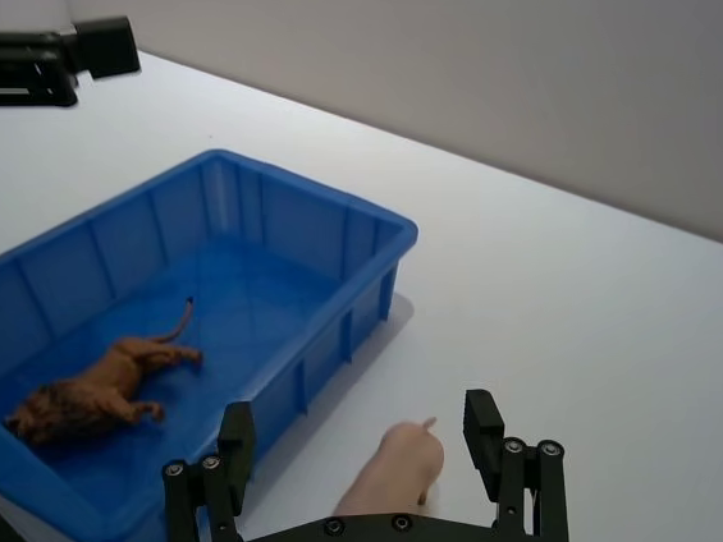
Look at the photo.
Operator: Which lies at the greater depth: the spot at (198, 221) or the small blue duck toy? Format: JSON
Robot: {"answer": null}
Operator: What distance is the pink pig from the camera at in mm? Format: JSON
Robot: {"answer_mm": 218}
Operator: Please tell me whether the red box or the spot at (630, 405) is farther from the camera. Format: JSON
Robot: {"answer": null}
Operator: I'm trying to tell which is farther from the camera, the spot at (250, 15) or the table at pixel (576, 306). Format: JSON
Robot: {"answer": "spot at (250, 15)"}
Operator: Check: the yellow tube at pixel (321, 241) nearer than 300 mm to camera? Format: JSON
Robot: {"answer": null}
